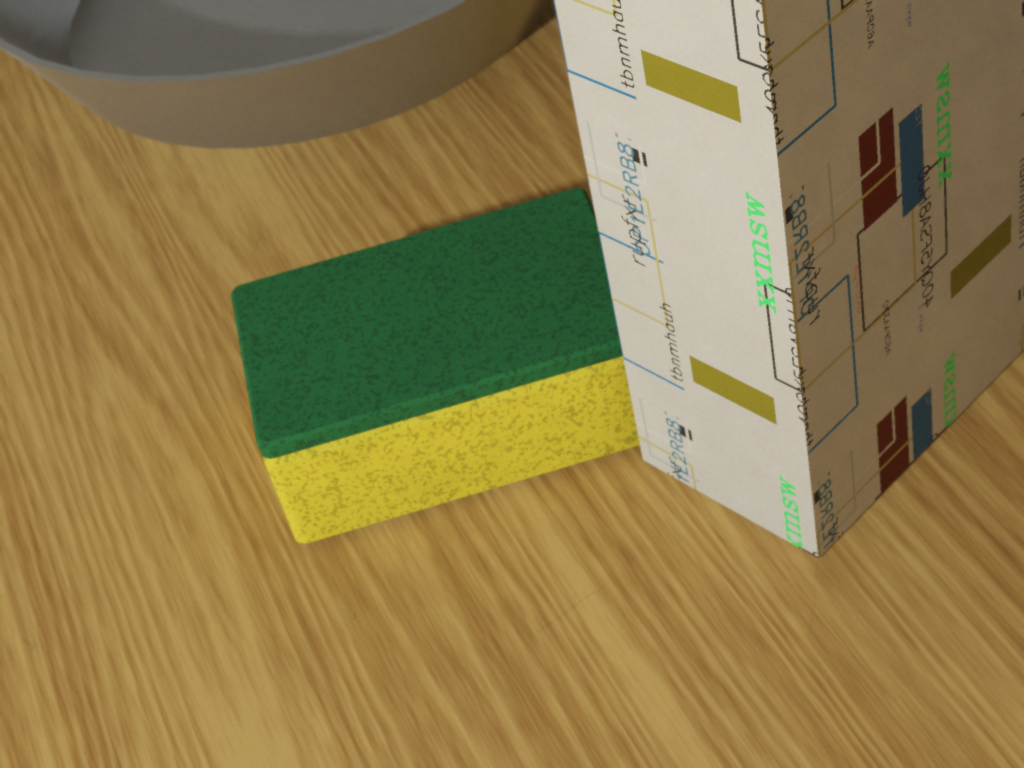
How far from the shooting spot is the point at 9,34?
2.076 feet

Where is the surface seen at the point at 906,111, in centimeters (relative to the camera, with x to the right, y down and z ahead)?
(8.4, -5.8, 38.9)

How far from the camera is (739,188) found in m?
0.375

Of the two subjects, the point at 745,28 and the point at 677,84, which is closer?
the point at 745,28

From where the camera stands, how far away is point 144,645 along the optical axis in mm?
465

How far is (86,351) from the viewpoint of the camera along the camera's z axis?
1.816ft

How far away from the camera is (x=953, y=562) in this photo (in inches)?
17.21

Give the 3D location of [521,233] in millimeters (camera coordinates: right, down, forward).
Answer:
(3, -41, 492)

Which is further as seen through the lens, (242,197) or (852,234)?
(242,197)

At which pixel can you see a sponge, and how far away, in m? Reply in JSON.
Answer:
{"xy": [435, 365], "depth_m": 0.461}

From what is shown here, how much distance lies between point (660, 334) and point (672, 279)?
0.022 m

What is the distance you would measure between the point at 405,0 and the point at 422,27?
0.090m

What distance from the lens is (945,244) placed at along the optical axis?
0.426 m

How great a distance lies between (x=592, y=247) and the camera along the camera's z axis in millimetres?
483

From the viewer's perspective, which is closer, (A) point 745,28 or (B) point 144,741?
(A) point 745,28

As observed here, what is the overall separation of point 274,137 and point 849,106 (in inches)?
10.99

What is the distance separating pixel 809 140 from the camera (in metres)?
0.366

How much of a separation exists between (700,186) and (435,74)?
0.767ft
